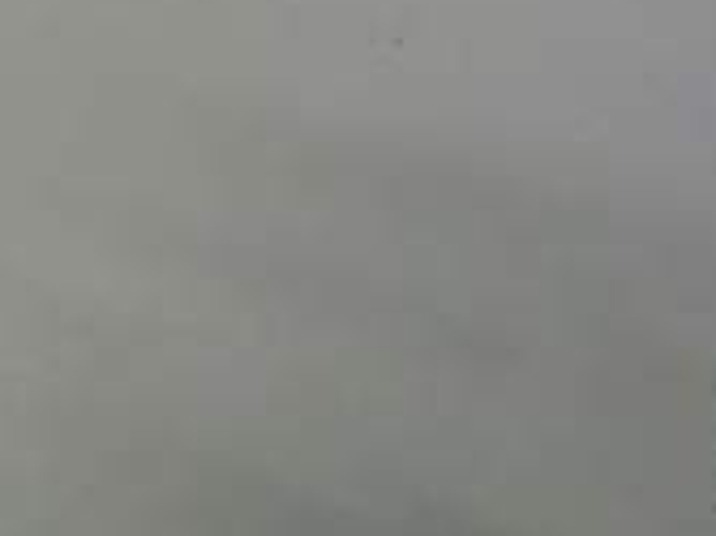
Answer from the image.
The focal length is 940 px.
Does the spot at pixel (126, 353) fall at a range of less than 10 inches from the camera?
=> yes
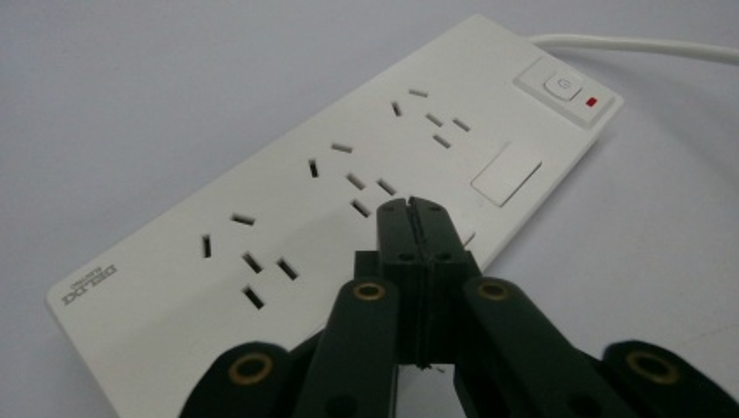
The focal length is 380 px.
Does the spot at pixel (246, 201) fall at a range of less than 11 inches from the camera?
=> yes
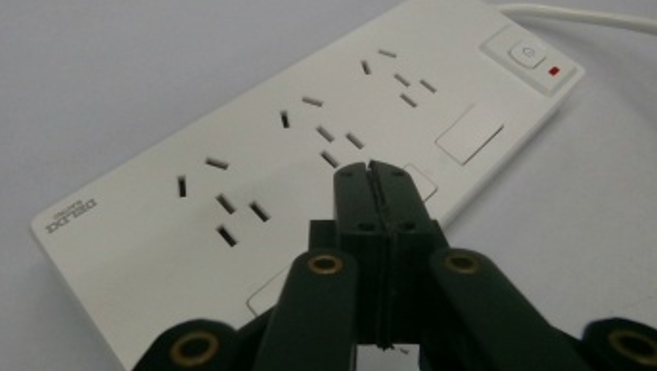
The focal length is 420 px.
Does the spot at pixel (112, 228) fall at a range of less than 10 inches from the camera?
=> yes
